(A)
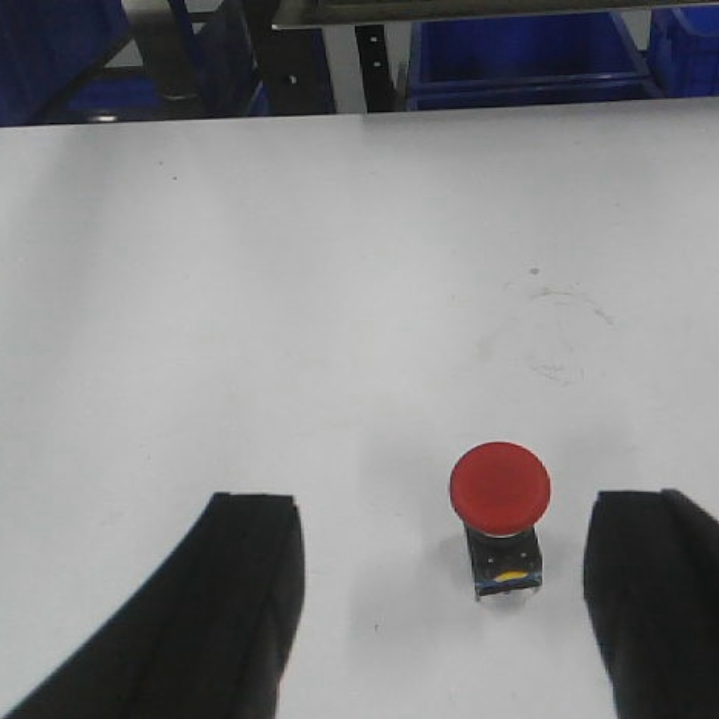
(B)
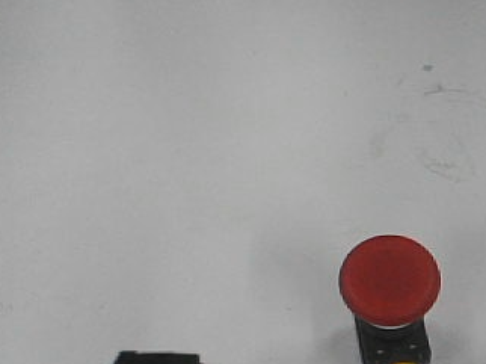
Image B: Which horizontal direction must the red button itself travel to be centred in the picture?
left
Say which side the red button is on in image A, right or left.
right
